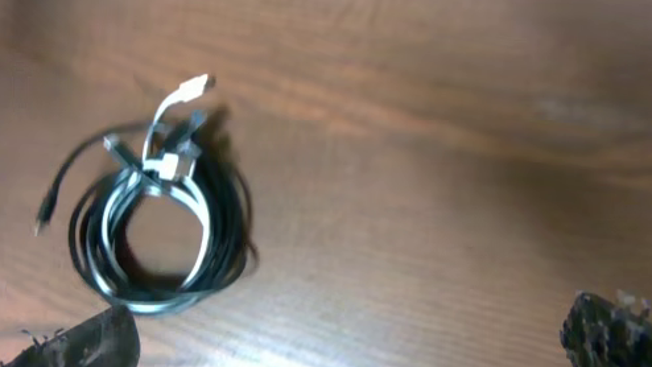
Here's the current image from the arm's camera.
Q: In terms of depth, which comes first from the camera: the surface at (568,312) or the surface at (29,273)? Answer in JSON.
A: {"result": "surface at (568,312)"}
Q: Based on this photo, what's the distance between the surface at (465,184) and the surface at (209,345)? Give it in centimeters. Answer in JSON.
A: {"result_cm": 20.6}
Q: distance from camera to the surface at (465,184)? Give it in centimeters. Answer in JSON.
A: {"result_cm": 28.8}
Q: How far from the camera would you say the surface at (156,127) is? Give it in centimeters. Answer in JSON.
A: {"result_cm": 33.7}
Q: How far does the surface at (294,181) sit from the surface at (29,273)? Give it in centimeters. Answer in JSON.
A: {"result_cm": 21.5}
